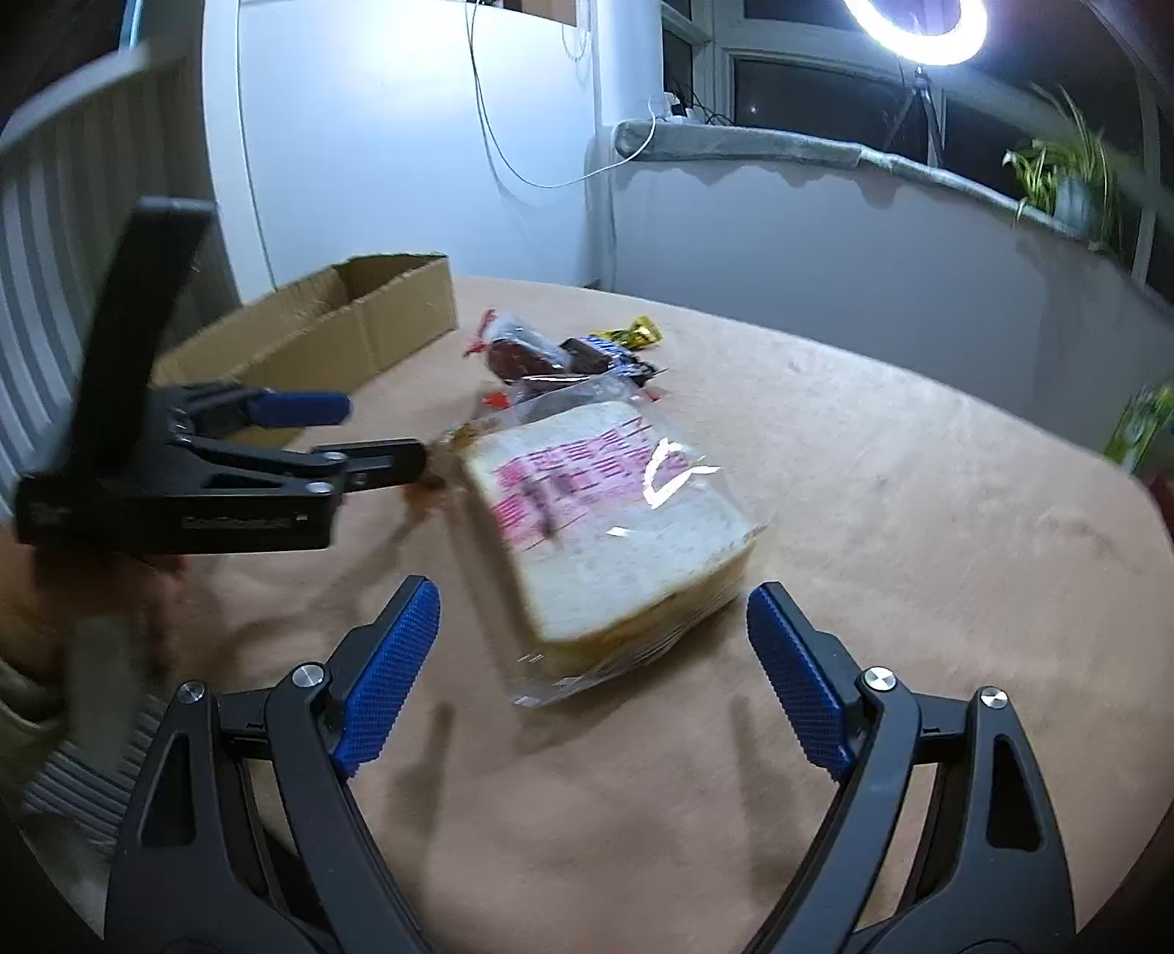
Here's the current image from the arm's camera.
Input: Toward the box @ 352,319: must the bread shift left or right in the frame?
Output: left
Input: In the image, does the bread appear up or down from the box @ 352,319?
Output: down
Input: Is the bread closer to the camera or farther from it than the box @ 352,319?
Output: closer
